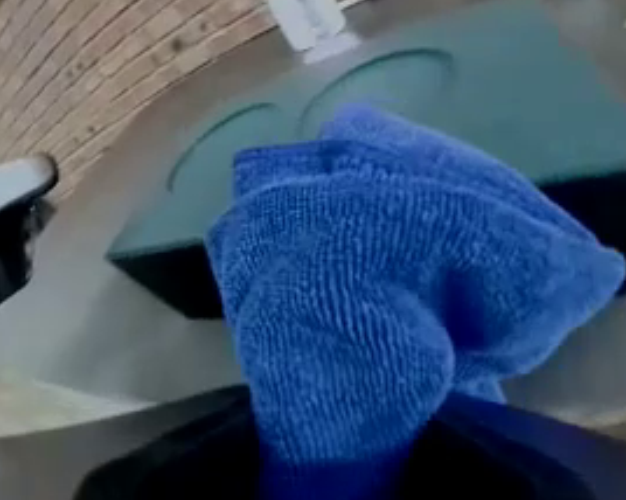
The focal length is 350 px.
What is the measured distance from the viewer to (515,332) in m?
0.088

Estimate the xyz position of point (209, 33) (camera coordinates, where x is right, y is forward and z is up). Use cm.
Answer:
(-26.6, 76.7, 52.8)

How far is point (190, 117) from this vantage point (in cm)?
55.1

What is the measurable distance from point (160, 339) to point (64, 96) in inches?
46.43

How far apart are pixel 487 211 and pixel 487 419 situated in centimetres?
5.0

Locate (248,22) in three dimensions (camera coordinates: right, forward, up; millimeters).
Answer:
(-161, 731, 533)

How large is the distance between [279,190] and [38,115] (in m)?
1.454

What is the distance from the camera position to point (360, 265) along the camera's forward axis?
0.083 m

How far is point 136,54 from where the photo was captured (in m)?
0.836

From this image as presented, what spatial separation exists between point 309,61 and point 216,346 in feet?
1.107

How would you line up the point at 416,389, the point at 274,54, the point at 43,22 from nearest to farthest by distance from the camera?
the point at 416,389 → the point at 274,54 → the point at 43,22

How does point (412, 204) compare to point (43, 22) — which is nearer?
point (412, 204)

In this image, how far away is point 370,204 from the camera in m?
0.083

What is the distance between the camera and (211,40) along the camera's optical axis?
0.781 metres

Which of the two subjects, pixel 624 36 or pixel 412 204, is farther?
pixel 624 36

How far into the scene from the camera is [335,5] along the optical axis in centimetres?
46.0

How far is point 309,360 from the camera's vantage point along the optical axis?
81 millimetres

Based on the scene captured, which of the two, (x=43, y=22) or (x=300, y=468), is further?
(x=43, y=22)

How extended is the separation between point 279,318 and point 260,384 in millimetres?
17

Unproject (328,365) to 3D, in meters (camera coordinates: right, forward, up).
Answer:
(0.003, 0.080, -0.027)

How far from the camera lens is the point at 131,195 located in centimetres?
44.6

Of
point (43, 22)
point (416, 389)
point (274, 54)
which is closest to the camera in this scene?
point (416, 389)
